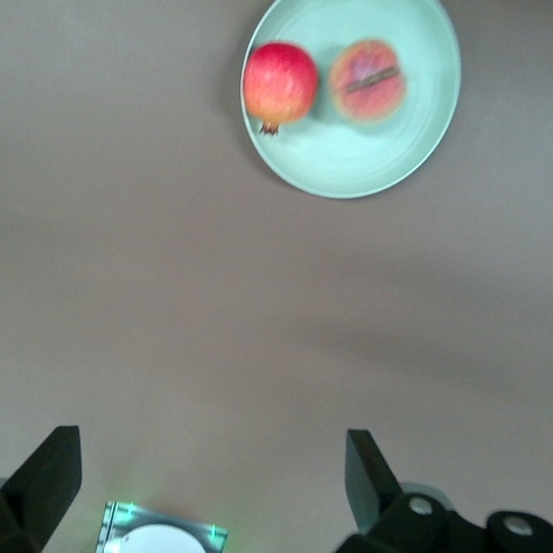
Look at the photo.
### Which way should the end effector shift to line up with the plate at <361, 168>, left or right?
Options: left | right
right

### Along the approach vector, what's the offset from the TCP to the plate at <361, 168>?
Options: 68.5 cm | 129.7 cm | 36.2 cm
36.2 cm

